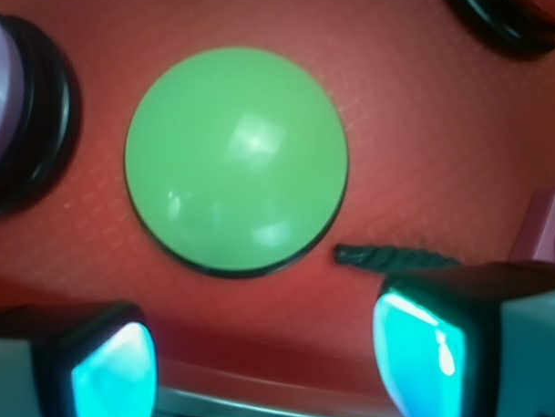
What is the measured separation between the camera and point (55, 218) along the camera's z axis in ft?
0.375

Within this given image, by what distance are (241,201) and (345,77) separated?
0.251 feet

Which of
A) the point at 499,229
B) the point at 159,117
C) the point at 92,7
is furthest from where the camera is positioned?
the point at 499,229

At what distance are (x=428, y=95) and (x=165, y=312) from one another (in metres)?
0.147

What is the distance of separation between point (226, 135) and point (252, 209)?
0.078 feet

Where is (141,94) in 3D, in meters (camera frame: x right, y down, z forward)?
(-0.055, -0.046, 0.117)

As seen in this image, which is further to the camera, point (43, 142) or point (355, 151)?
point (355, 151)

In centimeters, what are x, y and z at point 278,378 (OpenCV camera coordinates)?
(0.0, 6.7, 11.7)

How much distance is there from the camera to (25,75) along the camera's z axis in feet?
0.297

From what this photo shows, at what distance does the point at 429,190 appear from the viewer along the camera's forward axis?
0.133m

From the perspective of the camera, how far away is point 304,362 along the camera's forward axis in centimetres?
12.4

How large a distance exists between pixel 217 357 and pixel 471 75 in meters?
0.169

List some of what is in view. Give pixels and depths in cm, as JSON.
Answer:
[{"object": "green button", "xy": [235, 160], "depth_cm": 9.1}]

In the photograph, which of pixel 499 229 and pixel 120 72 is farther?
pixel 499 229

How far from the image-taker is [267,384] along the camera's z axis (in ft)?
0.377

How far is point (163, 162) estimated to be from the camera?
9.0 cm

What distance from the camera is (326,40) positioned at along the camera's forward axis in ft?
0.417

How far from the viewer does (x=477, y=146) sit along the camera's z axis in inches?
5.39
